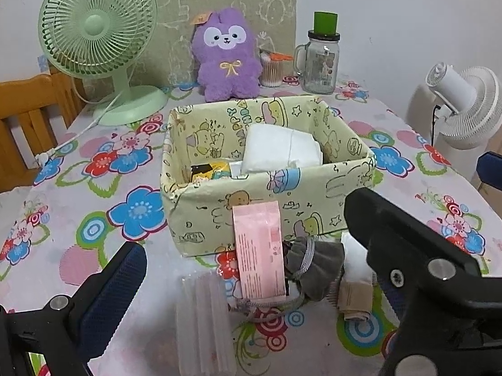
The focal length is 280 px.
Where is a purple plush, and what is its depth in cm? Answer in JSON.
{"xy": [227, 57], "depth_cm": 53.4}
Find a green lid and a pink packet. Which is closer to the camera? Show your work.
Green lid: pixel (326, 23), depth ≈ 52.0 cm
Pink packet: pixel (259, 247), depth ≈ 22.6 cm
Depths: 22.6 < 52.0
Closer to the camera: pink packet
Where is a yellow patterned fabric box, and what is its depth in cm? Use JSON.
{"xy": [204, 214], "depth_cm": 22.6}
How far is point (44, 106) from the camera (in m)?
0.554
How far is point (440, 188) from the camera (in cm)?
34.9
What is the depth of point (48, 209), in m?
0.308
